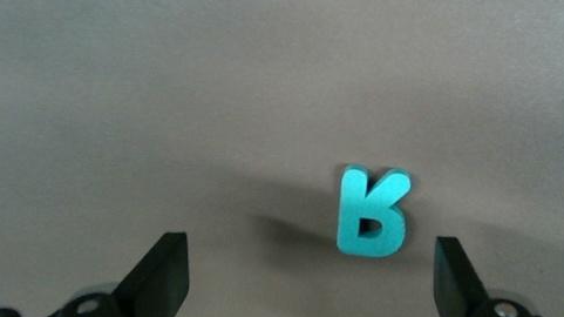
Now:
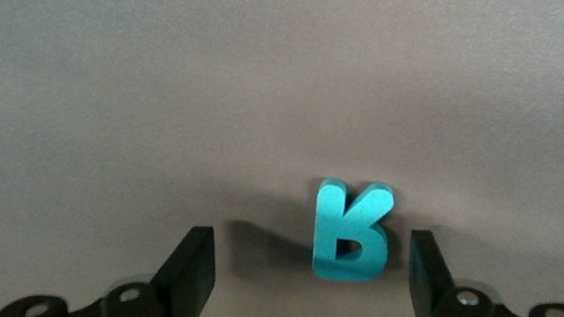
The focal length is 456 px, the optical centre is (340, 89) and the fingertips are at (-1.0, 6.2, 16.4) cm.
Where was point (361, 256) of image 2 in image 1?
[381, 234]
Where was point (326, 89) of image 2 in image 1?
[349, 85]
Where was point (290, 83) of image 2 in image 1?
[317, 79]
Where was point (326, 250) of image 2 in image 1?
[350, 228]
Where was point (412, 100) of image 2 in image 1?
[427, 94]
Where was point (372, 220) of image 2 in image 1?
[391, 201]
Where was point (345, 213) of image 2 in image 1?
[366, 195]
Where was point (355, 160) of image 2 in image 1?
[376, 148]
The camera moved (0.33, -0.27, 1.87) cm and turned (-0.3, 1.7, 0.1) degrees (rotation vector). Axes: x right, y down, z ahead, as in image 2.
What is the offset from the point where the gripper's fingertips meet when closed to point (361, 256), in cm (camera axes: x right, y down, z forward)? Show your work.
In image 1: (381, 234)
Lens distortion: small
Without the rotation = (381, 234) rotated by (0.3, -1.7, -0.1) degrees = (368, 231)
Disparity in y = 231 − 256 = -25 px
Pixels from centre = 231 − 89 = 142 px
Depth = (focal length × move down − pixels from centre × move ahead) ÷ disparity = (456 × (-0.27) − 142 × 1.87) ÷ (-25) = (-123.12 − 265.54) ÷ (-25) = -388.66 ÷ (-25) = 15.5 cm
Right of the camera = (x − centre x) × depth ÷ focal length = (361 − 340) × 15.5 ÷ 456 = 0.7 cm
Down from the camera = (y − centre y) × depth ÷ focal length = (256 − 89) × 15.5 ÷ 456 = 5.7 cm
Offset = (right, down, depth) − fingertips = (0.7, 5.7, 15.5) − (-1.0, 6.2, 16.4) = (1.7, -0.5, -0.9) cm
Between the fingers? yes
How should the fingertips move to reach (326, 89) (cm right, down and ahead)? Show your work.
In image 1: (349, 85)
Lens distortion: small
Without the rotation = (349, 85) rotated by (0.3, -1.7, -0.1) degrees = (335, 83)
Disparity in x = 335 − 326 = 9 px, too small to triangulate
Estimated depth ≈ 15.4 cm
Right of the camera = (x − centre x) × depth ÷ focal length = (326 − 340) × 15.4 ÷ 456 = -0.5 cm
Down from the camera = (y − centre y) × depth ÷ focal length = (89 − 89) × 15.4 ÷ 456 = 0.0 cm
Offset = (right, down, depth) − fingertips = (-0.5, 0.0, 15.4) − (-1.0, 6.2, 16.4) = (0.5, -6.2, -1.0) cm
Between the fingers? no
